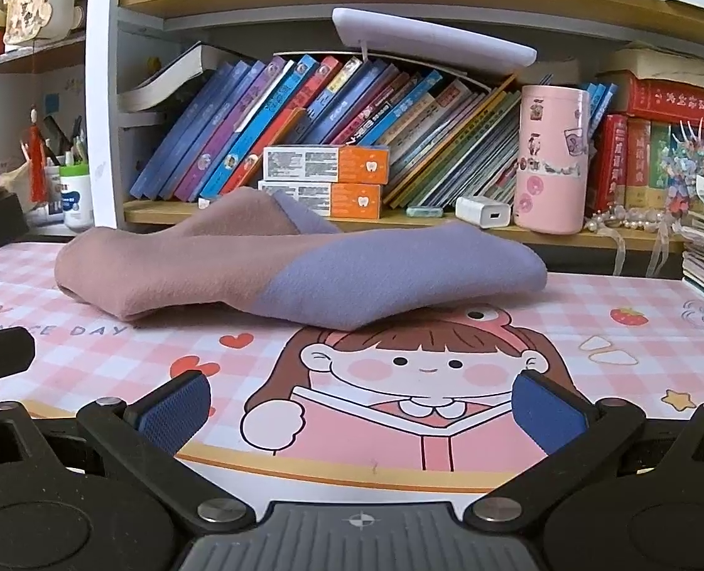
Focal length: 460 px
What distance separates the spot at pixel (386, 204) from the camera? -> roughly 57.2 cm
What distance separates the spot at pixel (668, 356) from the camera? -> roughly 30.2 cm
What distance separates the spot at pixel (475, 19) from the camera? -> roughly 52.3 cm
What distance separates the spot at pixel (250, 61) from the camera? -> roughly 59.6 cm
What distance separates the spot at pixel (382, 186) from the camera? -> roughly 52.8 cm
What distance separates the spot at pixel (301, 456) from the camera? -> roughly 22.1 cm
